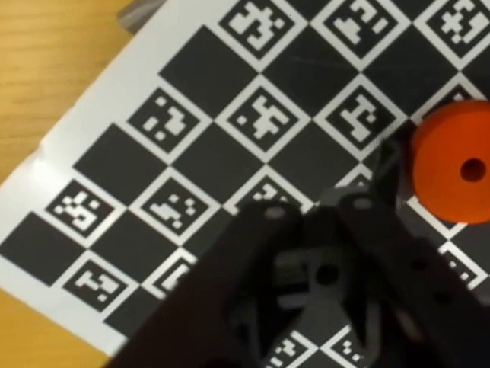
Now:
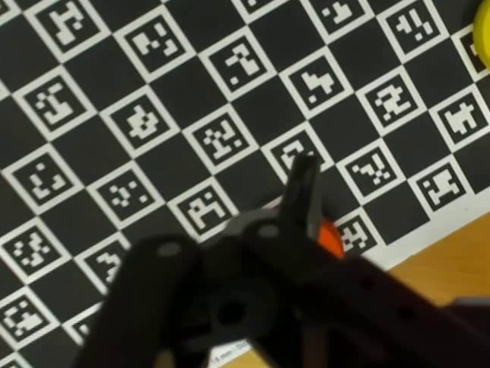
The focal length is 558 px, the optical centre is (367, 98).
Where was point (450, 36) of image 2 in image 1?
out of view
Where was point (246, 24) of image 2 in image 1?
out of view
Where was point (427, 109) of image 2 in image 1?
out of view
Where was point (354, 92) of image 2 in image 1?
out of view
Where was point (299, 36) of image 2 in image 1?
out of view
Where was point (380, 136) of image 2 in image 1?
out of view
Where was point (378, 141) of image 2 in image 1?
out of view
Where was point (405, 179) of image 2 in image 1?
out of view
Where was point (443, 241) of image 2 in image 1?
out of view
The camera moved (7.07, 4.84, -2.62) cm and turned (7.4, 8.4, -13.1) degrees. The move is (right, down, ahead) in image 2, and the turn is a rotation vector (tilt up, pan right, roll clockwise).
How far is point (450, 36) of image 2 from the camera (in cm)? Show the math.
Same point in image 1: out of view, so can't triangulate
Depth ≈ 20.3 cm
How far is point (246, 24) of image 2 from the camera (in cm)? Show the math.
Same point in image 1: out of view, so can't triangulate
Depth ≈ 19.3 cm
